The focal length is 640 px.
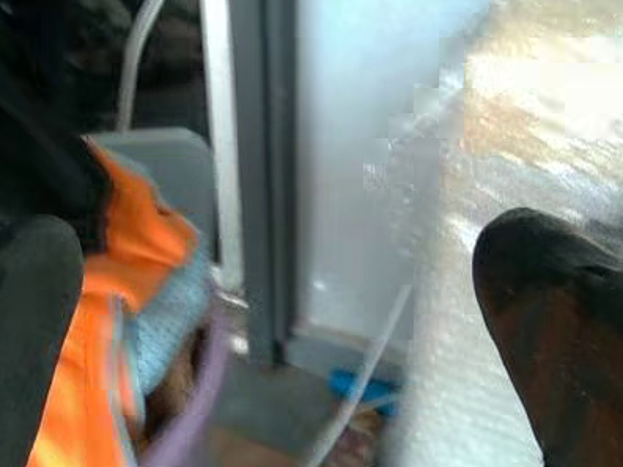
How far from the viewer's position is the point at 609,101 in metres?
0.204

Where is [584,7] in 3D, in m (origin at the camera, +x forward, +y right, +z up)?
(0.199, 0.083, 0.069)

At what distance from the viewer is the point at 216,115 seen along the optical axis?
0.877 m

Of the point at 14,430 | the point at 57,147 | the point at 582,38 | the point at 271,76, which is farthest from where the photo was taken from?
the point at 271,76

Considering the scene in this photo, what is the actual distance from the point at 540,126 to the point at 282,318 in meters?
0.900

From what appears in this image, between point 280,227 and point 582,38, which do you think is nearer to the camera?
point 582,38

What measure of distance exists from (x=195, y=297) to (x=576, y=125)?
22.2 cm

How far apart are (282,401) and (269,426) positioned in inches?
1.96

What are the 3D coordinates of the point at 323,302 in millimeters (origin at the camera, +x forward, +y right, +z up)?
(1063, 19, -114)

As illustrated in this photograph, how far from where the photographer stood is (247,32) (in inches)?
32.08

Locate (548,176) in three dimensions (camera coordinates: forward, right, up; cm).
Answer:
(22.2, 7.9, 1.9)

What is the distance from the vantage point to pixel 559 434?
8.5 cm

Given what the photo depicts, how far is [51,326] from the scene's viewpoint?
0.086m

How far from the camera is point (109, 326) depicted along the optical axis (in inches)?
11.85

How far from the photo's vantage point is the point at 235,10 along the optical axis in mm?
790

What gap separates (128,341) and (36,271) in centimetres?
24.4

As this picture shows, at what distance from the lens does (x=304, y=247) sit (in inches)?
39.75

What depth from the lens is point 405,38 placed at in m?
0.780

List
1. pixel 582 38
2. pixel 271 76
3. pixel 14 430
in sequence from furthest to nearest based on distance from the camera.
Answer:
pixel 271 76, pixel 582 38, pixel 14 430

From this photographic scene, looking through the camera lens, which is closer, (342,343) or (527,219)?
(527,219)

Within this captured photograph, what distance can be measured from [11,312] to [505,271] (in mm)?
69

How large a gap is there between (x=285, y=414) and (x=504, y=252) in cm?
97.4

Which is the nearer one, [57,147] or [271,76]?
[57,147]
